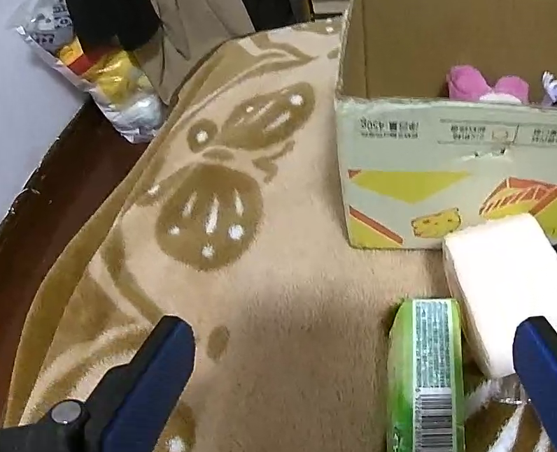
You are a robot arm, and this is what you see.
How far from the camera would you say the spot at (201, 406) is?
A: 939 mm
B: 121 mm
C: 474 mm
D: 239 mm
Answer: D
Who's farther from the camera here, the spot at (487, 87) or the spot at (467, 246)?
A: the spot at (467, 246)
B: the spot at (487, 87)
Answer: B
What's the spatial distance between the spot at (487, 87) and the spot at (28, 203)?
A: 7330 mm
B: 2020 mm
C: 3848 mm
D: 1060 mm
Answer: D
